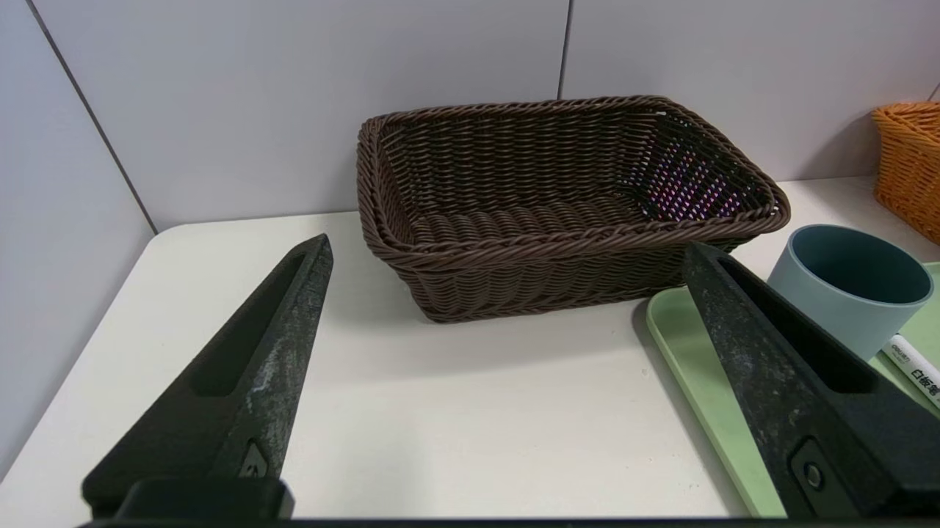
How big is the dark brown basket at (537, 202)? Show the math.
Physical size ≈ 29.6 cm
Edge pixels: (362, 223), (771, 179)
Size in pixels = √((771 - 362)² + (223 - 179)²) = 411 px
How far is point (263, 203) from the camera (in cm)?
46.8
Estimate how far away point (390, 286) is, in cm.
40.5
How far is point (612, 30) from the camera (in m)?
0.401
